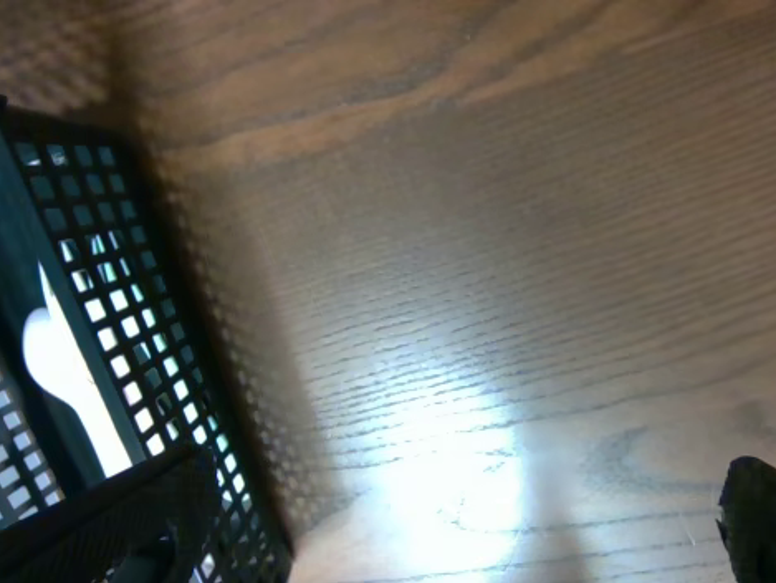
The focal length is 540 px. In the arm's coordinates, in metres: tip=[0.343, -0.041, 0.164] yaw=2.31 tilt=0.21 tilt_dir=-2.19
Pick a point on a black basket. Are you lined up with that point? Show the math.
Black basket: at (48, 217)
Spot straight below the gripper: (482, 286)
Error right in the image: about -0.156 m
Error up in the image: about 0.038 m
Image right, in the arm's axes = (cos(yaw), sin(yaw)) = (cos(2.31), sin(2.31)) = (-0.674, 0.739)
Image up, in the arm's axes = (-sin(yaw), cos(yaw)) = (-0.739, -0.674)
Move = error right * image right + error up * image up = -0.156 * (-0.674, 0.739) + 0.038 * (-0.739, -0.674) = (0.077, -0.141) m
Goal = tip + move = (0.343, -0.041) + (0.077, -0.141) = (0.420, -0.182) m
Length of the move = sqrt(0.077^2 + (-0.141)^2) = 0.161 m
Lined up (within 0.02 m)? 0.161 >= 0.02, so no
